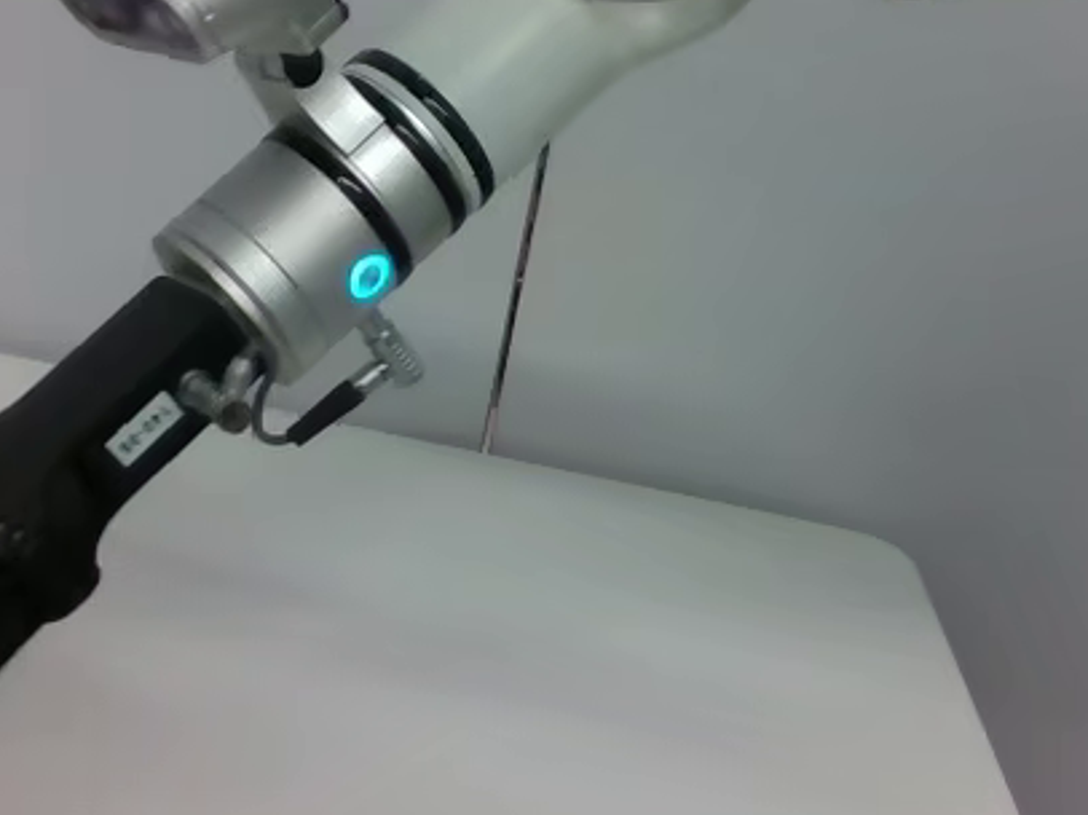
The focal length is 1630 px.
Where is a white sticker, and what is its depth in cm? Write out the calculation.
Pixel: (162, 411)
Edge pixels: (115, 456), (176, 400)
Span in pixels = √((176 − 115)² + (456 − 400)²) = 83 px
Real span ≈ 2.3 cm
Distance from the camera = focal length × real span / span in pixels = 1630 × 2.3 / 83 = 45.2 cm
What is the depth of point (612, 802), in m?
0.55
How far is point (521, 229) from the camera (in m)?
0.81
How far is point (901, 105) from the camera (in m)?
0.78
